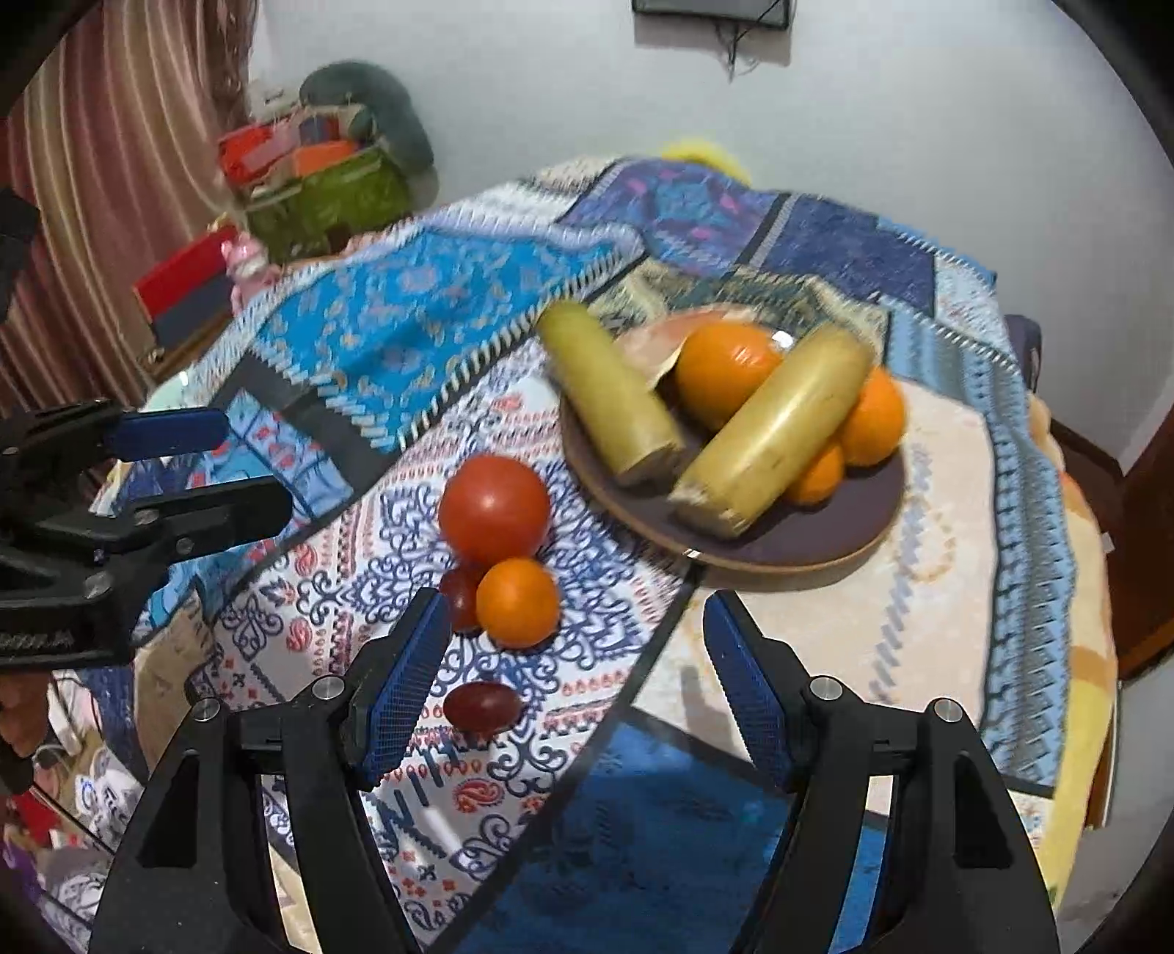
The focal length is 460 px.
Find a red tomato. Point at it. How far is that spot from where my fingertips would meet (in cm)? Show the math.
Where the fingertips would meet: at (577, 611), depth ≈ 12.9 cm
Red tomato: at (495, 505), depth ≈ 17.6 cm
Ahead = object depth - fingertip depth = 17.6 - 12.9 = 4.7 cm
Right of the fingertips ≈ -3.2 cm
Down from the fingertips ≈ -2.9 cm
Distance = √(ahead² + right² + down²) = √(4.7² + (-3.2)² + (-2.9)²) = 6.4 cm
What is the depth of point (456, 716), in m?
0.14
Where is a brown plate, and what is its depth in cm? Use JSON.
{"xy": [789, 538], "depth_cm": 18.6}
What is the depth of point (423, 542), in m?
0.21
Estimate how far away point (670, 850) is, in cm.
11.6
